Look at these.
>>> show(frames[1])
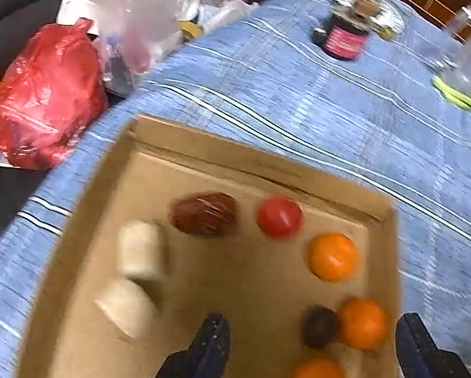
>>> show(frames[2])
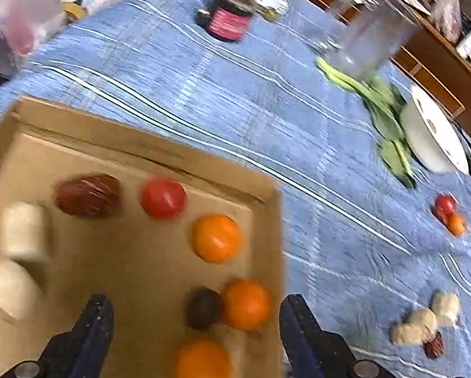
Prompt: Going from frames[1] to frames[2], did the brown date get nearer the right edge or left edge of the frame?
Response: left edge

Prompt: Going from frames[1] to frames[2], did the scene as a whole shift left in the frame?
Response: yes

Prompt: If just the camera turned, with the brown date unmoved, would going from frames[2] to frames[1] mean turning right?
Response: no

